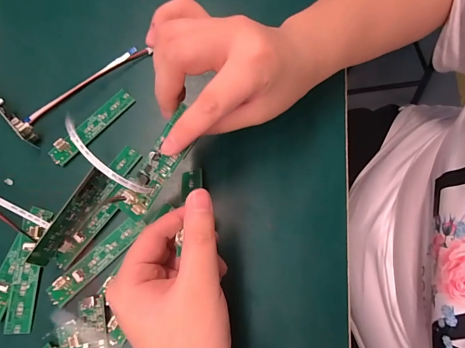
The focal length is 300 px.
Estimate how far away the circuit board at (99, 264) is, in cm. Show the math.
Edges: (50, 300), (142, 220)
True size ≈ 9.2 cm
Apparent size = √((142 - 50)² + (300 - 220)²) = 122 px
Distance = focal length × true size / apparent size = 300 × 9.2 / 122 = 22.6 cm
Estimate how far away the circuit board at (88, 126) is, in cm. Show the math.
Edges: (51, 160), (127, 92)
True size ≈ 8.7 cm
Apparent size = √((127 - 51)² + (160 - 92)²) = 102 px
Distance = focal length × true size / apparent size = 300 × 8.7 / 102 = 25.6 cm
